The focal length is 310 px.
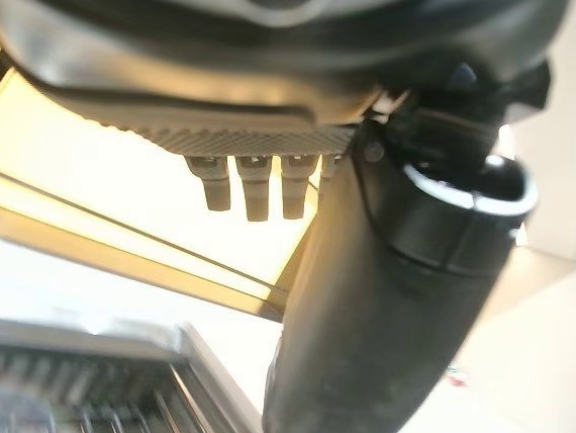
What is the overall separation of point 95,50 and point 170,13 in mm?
14

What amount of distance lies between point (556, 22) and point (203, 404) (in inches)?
15.30

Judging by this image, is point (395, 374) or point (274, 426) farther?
point (274, 426)

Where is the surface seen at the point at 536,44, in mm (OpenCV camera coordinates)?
(37, -26, 48)

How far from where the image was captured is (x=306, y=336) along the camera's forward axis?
0.071m

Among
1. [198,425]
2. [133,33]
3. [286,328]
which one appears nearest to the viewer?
[133,33]

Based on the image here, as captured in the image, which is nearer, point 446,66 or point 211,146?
point 446,66

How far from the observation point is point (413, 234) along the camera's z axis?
5.1 cm

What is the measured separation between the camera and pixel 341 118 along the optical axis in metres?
0.063

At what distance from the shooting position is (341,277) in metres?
0.061

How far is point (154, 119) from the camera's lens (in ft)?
0.214

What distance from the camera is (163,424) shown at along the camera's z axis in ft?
1.052

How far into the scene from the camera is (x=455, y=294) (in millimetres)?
54

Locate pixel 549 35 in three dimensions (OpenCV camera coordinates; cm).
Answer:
(3.9, -2.7, 4.8)

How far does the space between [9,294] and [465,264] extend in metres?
0.355

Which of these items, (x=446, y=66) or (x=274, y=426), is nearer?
(x=446, y=66)

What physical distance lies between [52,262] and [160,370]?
176mm

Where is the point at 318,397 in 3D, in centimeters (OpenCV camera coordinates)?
(0.8, 4.6, 7.4)

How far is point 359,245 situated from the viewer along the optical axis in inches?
2.25

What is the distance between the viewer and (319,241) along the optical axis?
66 mm

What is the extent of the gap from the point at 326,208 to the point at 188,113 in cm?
3.3

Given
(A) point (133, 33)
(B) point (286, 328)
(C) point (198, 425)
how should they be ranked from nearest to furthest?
(A) point (133, 33) → (B) point (286, 328) → (C) point (198, 425)

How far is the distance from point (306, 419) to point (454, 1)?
0.305 ft
